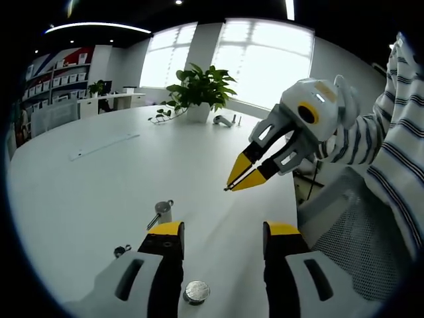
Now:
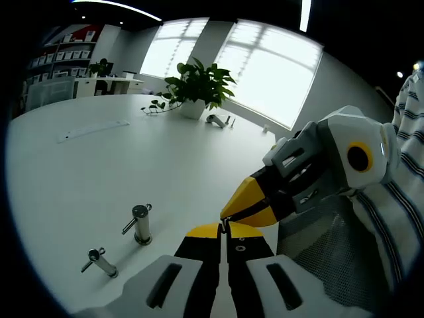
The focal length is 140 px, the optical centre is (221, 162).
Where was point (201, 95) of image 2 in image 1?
[204, 98]
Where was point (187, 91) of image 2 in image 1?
[190, 96]
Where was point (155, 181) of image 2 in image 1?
[172, 183]
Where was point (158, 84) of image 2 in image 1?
[160, 94]
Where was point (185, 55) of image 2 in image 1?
[181, 63]
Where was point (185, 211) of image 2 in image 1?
[205, 206]
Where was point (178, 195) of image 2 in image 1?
[196, 193]
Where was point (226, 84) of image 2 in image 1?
[227, 84]
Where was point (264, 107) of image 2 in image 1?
[268, 101]
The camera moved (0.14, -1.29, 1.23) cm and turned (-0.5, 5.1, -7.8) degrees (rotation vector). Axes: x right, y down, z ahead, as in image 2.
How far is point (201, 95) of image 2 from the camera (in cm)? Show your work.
Match in image 1: (204, 98)
Lens distortion: too large to triangulate
Depth ≈ 66.5 cm
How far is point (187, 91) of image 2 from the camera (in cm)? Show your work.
Match in image 1: (190, 96)
Lens distortion: too large to triangulate
Depth ≈ 65.3 cm
